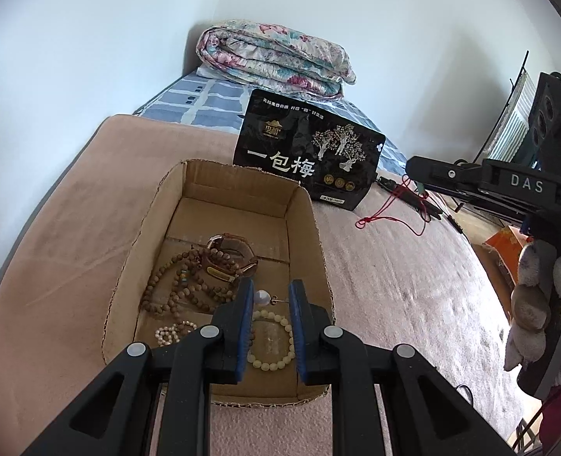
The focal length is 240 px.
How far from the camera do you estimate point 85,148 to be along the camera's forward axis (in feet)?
1.007

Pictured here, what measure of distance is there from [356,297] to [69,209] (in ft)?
1.324

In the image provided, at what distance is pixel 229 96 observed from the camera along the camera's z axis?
741 millimetres

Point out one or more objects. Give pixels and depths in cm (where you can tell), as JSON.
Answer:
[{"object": "small white bracelet", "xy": [169, 332]}, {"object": "watch", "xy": [230, 252], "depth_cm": 26.4}, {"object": "pale bead bracelet", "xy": [272, 357]}, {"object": "red cord", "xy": [389, 213]}, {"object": "pearl stud earring", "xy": [262, 297]}, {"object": "open cardboard box", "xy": [307, 228], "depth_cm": 27.7}]

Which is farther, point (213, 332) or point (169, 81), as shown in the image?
point (169, 81)

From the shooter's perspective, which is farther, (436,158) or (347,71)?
(436,158)

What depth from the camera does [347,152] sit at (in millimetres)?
374

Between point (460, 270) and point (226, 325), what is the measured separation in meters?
0.553

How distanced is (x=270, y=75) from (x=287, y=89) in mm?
108

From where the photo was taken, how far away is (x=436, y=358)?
255mm

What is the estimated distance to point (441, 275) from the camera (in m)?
0.390

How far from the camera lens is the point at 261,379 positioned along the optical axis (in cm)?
18.5

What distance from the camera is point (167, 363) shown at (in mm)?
61

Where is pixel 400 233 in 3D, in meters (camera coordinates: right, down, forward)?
(0.240, 0.012, 0.438)

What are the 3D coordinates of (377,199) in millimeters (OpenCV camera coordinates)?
(217, -62, 504)

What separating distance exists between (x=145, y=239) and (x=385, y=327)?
0.296 meters

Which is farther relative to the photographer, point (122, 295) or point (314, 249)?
point (314, 249)

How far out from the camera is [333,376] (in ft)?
0.220
